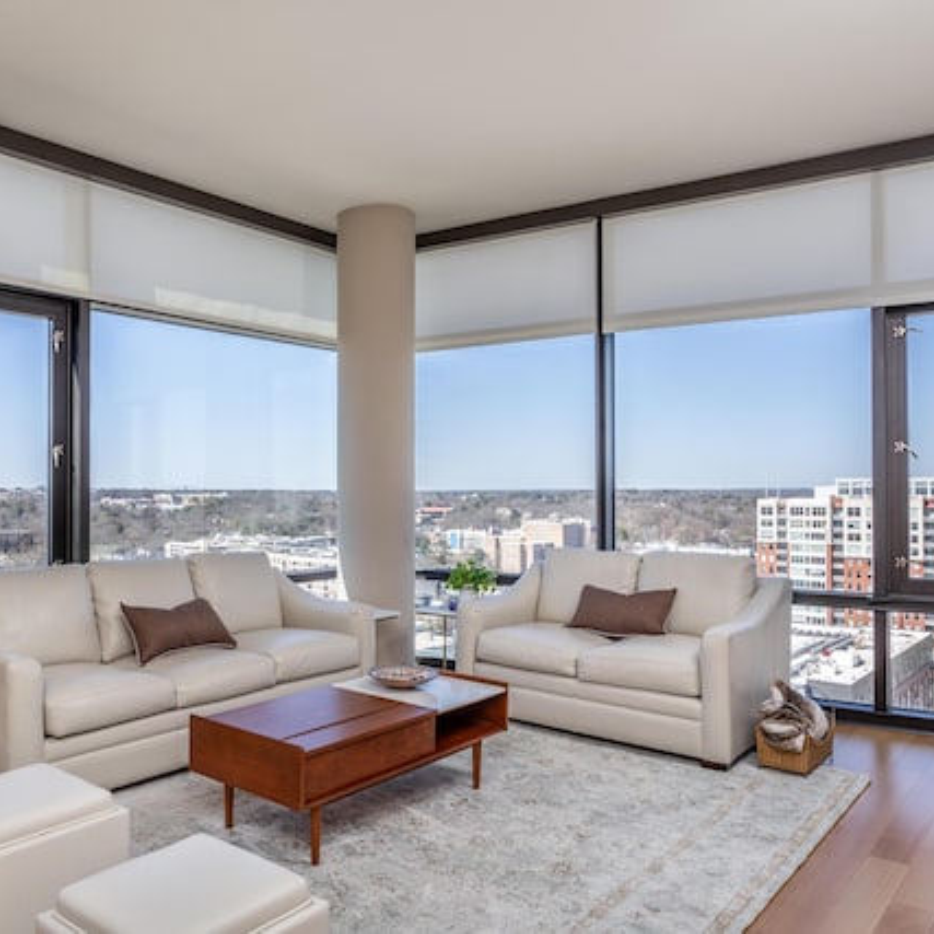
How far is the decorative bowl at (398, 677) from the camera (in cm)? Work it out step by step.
Endpoints: (369, 676), (436, 676)
True span ≈ 29.5 cm
Span in pixels = 436 - 369 = 67 px
Focal length ≈ 870 px
Distance from the camera = focal length * true span / span in pixels = 870 * 29.5 / 67 = 383.1 cm
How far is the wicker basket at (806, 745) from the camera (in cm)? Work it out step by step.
Endpoints: (755, 743), (834, 743)
True span ≈ 35.2 cm
Span in pixels = 834 - 755 = 79 px
Distance from the camera = focal length * true span / span in pixels = 870 * 35.2 / 79 = 387.6 cm
